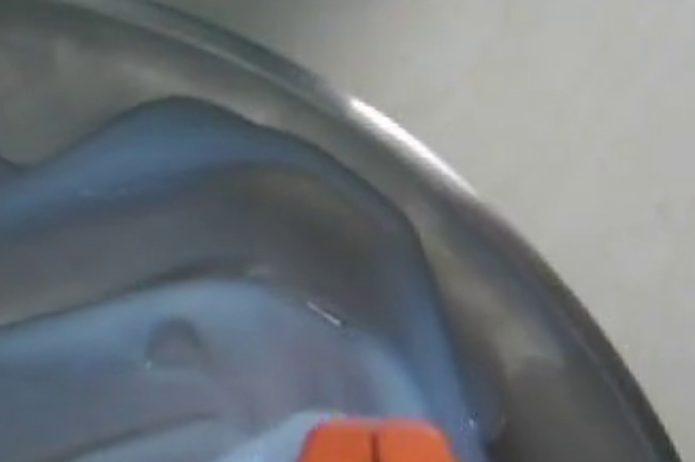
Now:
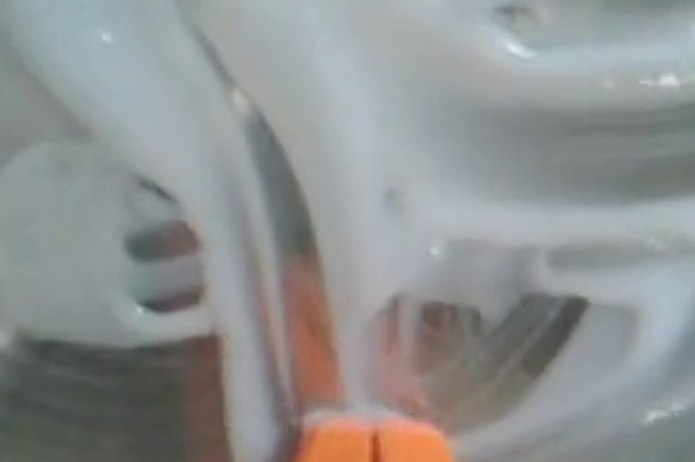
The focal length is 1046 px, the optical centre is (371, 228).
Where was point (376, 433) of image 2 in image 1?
moved
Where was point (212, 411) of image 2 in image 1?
out of view
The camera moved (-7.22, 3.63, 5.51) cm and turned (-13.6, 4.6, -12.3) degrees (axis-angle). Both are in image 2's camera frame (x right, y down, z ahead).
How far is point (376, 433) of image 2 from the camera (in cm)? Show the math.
In image 1: it moved, so can't triangulate
Depth ≈ 11.3 cm
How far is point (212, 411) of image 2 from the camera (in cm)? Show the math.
In image 1: out of view, so can't triangulate
Depth ≈ 12.0 cm
